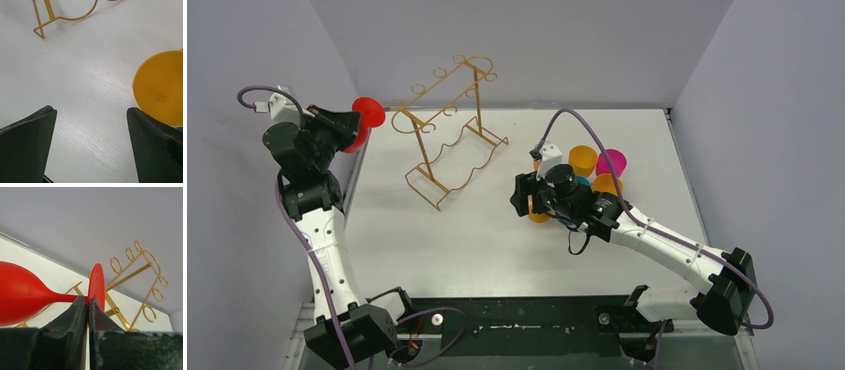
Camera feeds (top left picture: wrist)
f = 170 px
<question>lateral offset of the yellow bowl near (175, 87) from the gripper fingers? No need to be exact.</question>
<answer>0.11 meters to the right</answer>
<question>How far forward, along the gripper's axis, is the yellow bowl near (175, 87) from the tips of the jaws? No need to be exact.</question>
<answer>about 0.06 meters</answer>
